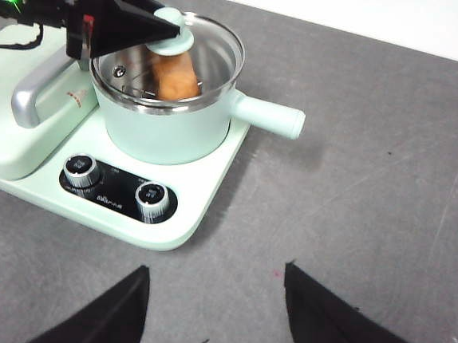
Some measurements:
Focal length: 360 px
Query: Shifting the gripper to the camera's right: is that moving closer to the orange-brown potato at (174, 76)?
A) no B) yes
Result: A
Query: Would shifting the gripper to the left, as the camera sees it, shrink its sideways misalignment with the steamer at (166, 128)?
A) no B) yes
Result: B
